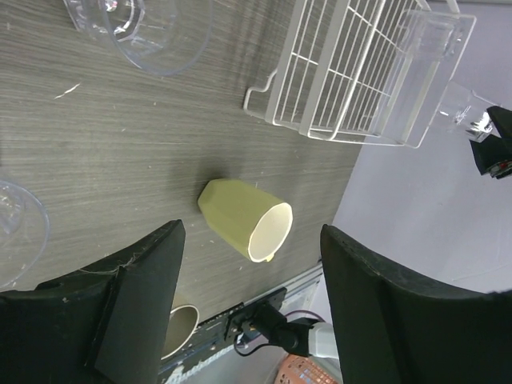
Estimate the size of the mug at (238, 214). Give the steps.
Actual span ≈ 12.9 cm
Opposite edges: (200, 193), (284, 240)
Span in pixels = √((284 − 200)² + (240 − 193)²) = 96 px
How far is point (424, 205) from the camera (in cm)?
75.9
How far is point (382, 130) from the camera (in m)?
0.69
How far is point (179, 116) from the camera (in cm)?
35.4
